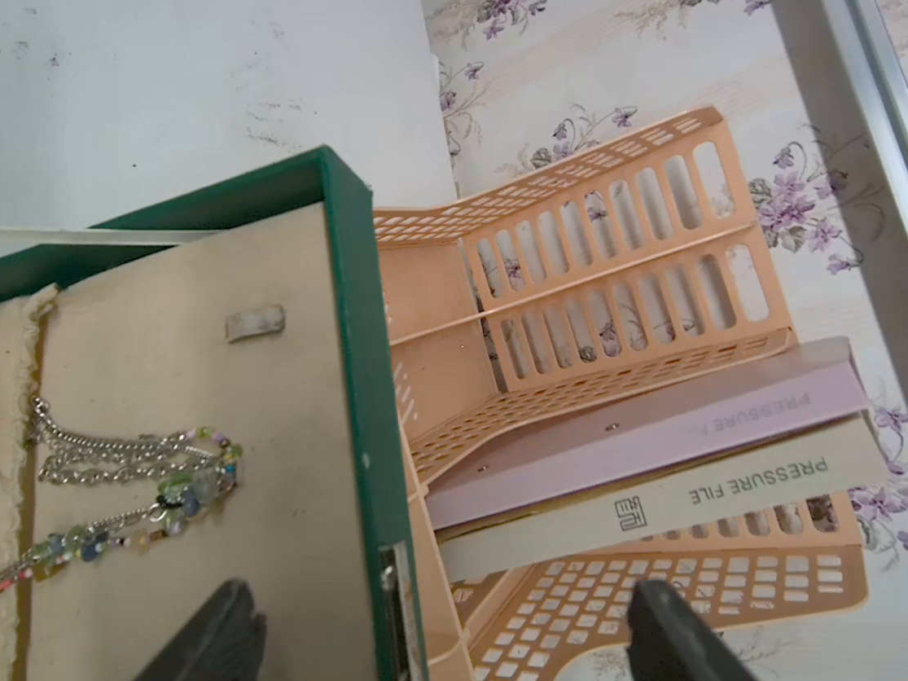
in gripper frame, up/down to the jewelry box at (343,319)? Reply in plain English. Answer: On the wrist cam picture, the jewelry box at (343,319) is away from where the fingers aim, vertically, by 20 mm up.
How far is the jewelry box at (343,319) beyond where the jaws currently end, along the gripper axis? Reply in plain English. Answer: Along where the gripper points, the separation between its tips and the jewelry box at (343,319) is 61 mm.
Does the jewelry box at (343,319) lie left or right of the jaws? Reply in plain English. Answer: The jewelry box at (343,319) is positioned to the gripper's left.
